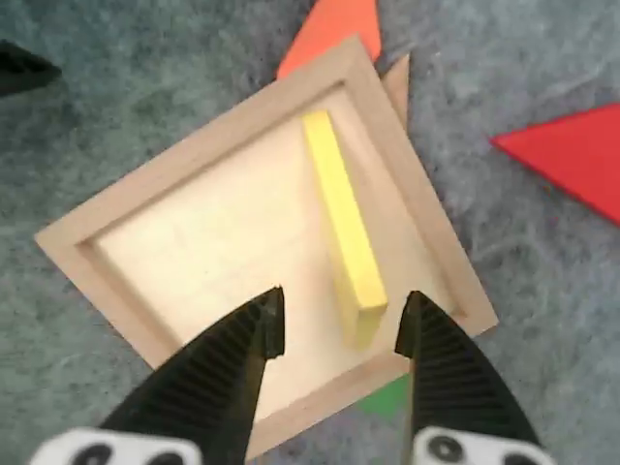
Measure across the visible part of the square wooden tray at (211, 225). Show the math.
Real span: about 12.7 cm
Edges: (136, 348), (427, 178)
Apparent span = sqrt((427 - 136)^2 + (348 - 178)^2) = 337 px
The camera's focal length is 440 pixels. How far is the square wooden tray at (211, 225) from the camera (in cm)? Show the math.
Distance from the camera = focal length * real span / apparent span = 440 * 12.7 / 337 = 16.6 cm
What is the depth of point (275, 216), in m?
0.162
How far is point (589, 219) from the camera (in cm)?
18.7
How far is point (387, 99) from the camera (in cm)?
15.0
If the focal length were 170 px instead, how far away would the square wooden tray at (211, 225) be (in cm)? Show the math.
Distance from the camera = focal length * real span / apparent span = 170 * 12.7 / 337 = 6.4 cm
